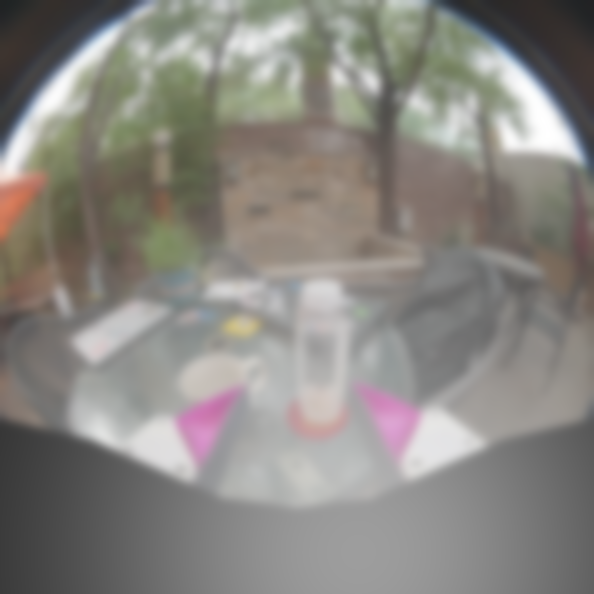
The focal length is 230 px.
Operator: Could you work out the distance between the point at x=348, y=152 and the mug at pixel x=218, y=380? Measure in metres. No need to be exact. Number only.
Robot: 4.1
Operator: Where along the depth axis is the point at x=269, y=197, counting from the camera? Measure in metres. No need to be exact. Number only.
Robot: 3.3
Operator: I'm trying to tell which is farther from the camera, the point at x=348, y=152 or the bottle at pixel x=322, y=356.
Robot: point at x=348, y=152
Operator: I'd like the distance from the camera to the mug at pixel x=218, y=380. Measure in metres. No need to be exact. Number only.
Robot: 0.3
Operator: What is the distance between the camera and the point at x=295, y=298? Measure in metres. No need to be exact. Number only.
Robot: 0.6
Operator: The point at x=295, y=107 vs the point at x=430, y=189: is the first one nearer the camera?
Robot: yes
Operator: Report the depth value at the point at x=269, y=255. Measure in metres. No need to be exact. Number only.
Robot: 3.6
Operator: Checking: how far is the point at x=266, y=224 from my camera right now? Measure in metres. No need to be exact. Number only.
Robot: 3.5
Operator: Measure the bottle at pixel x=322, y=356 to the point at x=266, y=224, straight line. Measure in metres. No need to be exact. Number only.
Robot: 3.5
